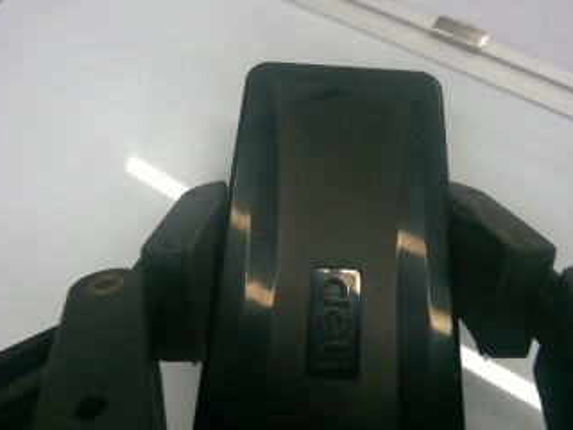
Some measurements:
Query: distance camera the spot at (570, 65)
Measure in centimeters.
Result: 14.1 cm
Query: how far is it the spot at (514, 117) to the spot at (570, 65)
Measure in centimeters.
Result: 4.2 cm
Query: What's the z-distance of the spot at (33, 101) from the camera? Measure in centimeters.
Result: 13.3 cm
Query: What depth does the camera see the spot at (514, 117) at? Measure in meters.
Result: 0.125 m
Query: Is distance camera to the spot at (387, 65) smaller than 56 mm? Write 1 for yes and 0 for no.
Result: 0
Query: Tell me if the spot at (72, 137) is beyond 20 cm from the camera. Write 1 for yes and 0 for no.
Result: 0
